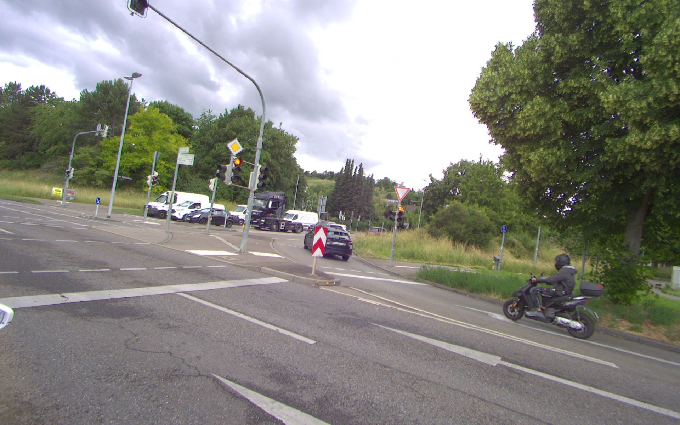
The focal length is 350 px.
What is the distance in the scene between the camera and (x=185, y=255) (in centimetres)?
1042

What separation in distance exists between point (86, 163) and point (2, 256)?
45.4 meters

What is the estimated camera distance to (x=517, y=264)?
2408 cm

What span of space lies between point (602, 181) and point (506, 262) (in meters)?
15.1

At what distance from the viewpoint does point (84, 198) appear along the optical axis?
1351 inches

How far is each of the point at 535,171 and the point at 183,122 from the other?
65.0 m

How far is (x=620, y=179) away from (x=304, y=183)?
6435 centimetres

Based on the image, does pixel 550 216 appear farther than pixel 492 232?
No

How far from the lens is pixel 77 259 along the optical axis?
7.53 m

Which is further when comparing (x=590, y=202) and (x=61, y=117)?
(x=61, y=117)

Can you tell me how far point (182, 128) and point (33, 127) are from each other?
20264 millimetres

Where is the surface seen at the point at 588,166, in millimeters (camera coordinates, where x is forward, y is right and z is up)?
(10018, 7077, 1521)

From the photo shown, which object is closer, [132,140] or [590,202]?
[590,202]

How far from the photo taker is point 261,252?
532 inches

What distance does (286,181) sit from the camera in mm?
61695

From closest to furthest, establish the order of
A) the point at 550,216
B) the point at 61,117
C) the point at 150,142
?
the point at 550,216, the point at 150,142, the point at 61,117

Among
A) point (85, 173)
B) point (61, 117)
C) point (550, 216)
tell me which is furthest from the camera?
point (61, 117)

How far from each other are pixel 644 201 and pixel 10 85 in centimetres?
9846

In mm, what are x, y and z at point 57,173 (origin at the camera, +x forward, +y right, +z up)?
(52432, -42598, 7036)

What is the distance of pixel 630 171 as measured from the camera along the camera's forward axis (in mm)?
8729

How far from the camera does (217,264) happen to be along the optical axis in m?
9.54

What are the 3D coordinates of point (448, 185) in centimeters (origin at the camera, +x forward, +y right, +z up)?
(4349, 1333, 442)

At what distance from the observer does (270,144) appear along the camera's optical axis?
58095 millimetres
